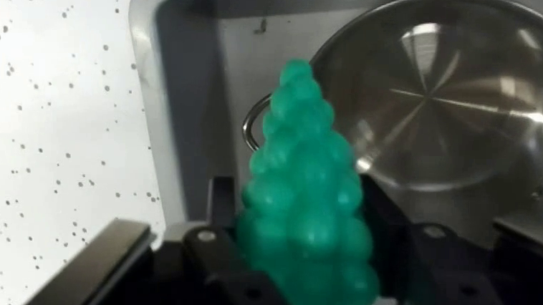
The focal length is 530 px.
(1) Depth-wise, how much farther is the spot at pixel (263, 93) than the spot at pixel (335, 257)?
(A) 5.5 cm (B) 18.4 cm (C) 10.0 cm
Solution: B
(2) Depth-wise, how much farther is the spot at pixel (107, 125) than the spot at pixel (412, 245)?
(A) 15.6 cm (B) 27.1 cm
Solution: A
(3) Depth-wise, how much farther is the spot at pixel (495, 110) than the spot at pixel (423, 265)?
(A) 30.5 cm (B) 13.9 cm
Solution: B
